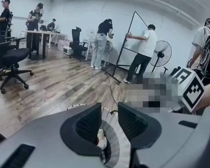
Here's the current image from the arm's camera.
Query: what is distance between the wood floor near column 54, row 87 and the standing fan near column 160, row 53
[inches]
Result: It comes to 103.9 in.
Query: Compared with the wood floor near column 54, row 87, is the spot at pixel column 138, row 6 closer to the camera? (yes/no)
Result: no
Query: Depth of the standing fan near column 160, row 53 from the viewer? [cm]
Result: Estimated at 157.1 cm.
